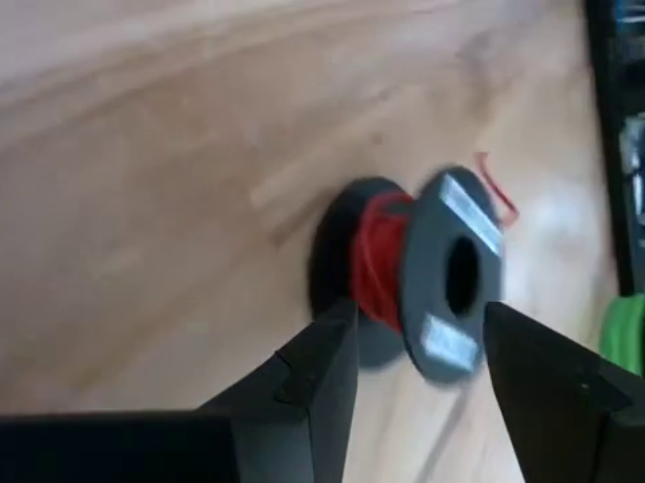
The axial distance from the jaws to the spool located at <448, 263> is 0.021 metres.
